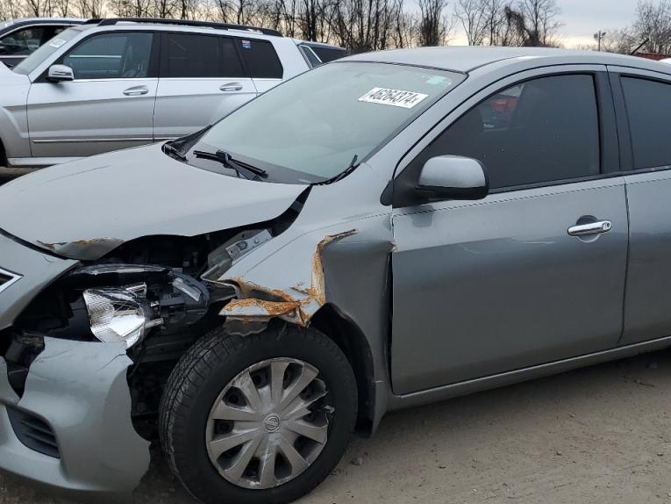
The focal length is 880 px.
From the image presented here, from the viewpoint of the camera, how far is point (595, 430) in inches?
163

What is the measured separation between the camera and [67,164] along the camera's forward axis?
4298 millimetres

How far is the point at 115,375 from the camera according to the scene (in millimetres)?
3045

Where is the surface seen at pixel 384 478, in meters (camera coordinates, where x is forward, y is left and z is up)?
(3.68, -0.21, -0.95)

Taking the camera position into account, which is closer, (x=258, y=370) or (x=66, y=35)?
(x=258, y=370)

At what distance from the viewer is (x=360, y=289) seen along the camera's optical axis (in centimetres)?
339

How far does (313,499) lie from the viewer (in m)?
3.49

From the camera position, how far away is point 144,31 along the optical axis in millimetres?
9300

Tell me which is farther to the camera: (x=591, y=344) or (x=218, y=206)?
(x=591, y=344)

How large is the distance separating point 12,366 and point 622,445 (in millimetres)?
2625

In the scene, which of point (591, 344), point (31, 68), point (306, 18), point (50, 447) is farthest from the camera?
point (306, 18)

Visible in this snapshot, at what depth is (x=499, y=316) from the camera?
3702 mm

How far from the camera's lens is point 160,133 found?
9248 mm

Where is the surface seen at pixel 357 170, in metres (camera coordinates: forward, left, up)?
(3.52, -0.09, 0.32)

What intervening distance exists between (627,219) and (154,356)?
2180mm

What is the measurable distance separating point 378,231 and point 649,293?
1546 mm

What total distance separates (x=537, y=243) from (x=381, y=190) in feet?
2.49

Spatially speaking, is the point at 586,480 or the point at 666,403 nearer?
the point at 586,480

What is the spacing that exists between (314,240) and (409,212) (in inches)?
17.0

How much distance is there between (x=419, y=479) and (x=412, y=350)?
22.6 inches

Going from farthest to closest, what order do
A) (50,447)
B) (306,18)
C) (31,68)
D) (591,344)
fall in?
(306,18)
(31,68)
(591,344)
(50,447)

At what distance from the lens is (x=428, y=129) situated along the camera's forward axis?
3.62 metres

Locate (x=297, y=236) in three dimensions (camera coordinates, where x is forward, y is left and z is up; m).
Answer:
(3.30, 0.14, 0.06)
